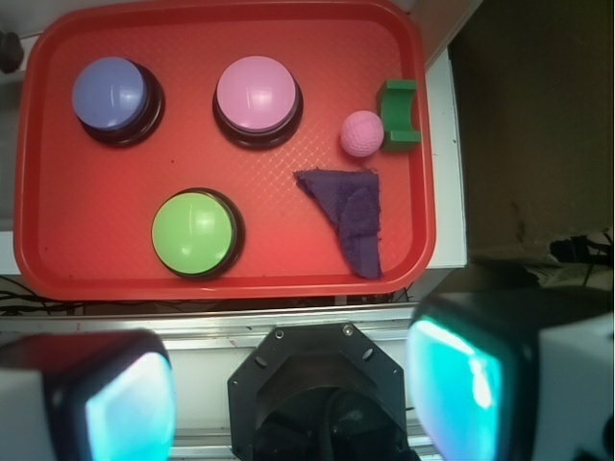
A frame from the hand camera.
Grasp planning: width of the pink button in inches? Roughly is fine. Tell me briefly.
About 3 in across.
